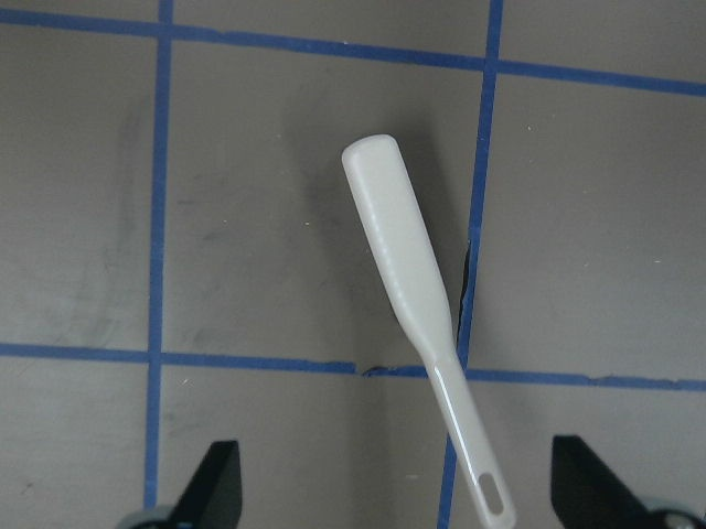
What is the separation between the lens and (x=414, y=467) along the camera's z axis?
41.7 cm

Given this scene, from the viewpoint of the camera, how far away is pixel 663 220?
40.7cm

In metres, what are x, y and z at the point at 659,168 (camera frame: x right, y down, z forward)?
(0.236, -0.074, 0.401)

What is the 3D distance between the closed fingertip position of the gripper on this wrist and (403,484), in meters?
0.287

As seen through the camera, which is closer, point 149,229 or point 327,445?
point 149,229

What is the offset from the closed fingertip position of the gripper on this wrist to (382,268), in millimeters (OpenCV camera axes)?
(4, -55, 184)

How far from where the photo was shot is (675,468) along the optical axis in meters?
0.436

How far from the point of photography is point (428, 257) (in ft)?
1.122

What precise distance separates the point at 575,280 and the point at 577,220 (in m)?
0.048

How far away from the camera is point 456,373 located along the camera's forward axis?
343 millimetres

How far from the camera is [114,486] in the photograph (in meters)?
0.399

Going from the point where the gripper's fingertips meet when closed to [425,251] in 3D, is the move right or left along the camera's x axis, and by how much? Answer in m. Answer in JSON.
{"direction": "right", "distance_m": 0.033}

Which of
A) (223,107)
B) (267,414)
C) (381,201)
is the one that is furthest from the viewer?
(267,414)

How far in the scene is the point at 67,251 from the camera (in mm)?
374

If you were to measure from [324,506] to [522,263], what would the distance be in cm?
25.3

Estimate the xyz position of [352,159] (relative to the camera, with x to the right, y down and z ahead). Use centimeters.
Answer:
(-0.5, -6.6, 33.1)

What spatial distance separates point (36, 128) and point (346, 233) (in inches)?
9.20

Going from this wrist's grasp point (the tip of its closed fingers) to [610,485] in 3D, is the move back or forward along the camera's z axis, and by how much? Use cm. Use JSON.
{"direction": "back", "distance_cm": 4.3}

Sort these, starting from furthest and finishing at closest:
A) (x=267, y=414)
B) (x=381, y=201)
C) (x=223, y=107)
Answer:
(x=267, y=414) > (x=223, y=107) > (x=381, y=201)

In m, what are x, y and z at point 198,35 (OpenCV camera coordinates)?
(-0.115, -0.161, 0.362)

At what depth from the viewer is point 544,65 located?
1.260 ft

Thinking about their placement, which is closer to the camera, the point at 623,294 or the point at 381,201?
the point at 381,201

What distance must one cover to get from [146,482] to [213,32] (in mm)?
346

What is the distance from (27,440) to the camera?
389mm

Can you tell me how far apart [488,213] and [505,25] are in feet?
0.457

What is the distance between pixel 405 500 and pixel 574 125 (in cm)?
32.9

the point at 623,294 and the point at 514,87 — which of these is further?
the point at 623,294
